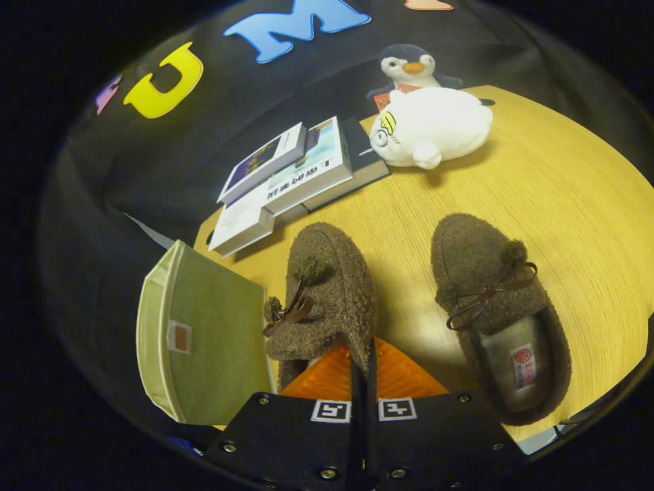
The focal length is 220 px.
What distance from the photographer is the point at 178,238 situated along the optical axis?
943 mm

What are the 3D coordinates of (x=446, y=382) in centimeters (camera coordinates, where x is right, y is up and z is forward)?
(11.1, -15.6, 15.7)

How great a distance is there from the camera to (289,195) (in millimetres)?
353

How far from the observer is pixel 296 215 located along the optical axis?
404 mm

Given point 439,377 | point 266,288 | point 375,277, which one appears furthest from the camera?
point 266,288

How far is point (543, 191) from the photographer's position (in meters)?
0.175

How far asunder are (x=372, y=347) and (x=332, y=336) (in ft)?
0.080

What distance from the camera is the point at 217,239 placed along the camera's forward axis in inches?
16.46

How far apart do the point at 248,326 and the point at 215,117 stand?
2.289ft

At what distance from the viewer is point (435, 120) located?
0.227 m

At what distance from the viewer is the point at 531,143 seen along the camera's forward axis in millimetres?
209

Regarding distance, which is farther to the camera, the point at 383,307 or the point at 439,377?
the point at 383,307

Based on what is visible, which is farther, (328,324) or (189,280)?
(189,280)

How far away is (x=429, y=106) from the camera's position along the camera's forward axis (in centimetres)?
22.7

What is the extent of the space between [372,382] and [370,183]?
330 millimetres

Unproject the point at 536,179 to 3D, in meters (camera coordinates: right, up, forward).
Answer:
(0.272, 0.109, 0.186)

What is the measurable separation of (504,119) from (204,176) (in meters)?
0.910
